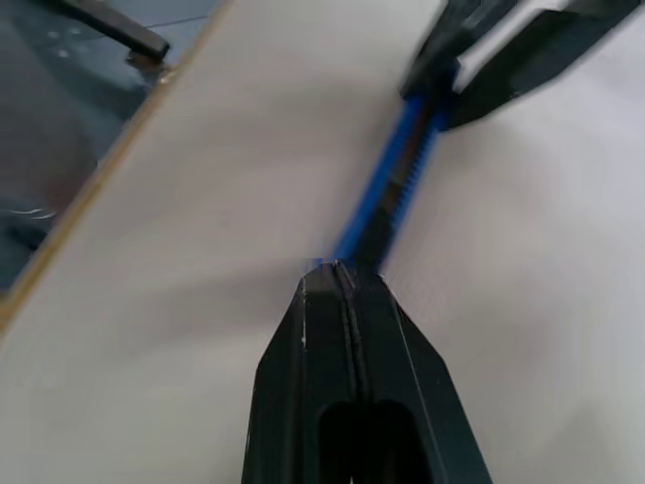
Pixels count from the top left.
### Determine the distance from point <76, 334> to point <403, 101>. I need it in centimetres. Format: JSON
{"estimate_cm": 12.6}

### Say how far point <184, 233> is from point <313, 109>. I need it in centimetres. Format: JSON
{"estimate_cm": 5.9}

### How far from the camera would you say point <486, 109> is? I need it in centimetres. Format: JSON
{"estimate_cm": 12.7}

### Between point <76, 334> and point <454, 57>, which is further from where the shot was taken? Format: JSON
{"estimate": "point <454, 57>"}

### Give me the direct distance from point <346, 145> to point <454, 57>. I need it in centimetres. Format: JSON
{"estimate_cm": 4.2}

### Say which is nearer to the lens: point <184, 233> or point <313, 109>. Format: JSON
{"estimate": "point <184, 233>"}

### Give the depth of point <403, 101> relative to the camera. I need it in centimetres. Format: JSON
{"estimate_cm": 14.3}

